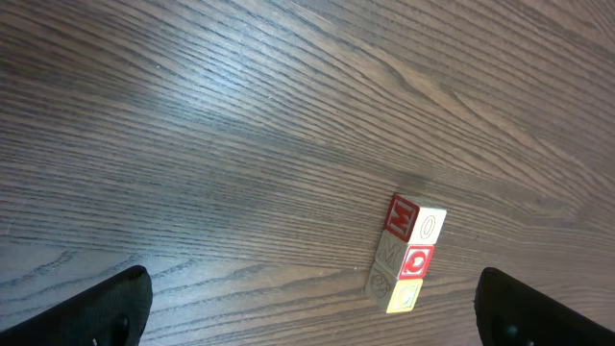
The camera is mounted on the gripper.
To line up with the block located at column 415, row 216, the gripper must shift right.
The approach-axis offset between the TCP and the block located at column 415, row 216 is 12 cm.
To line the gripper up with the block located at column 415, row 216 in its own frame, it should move 8 cm to the right and 6 cm down.
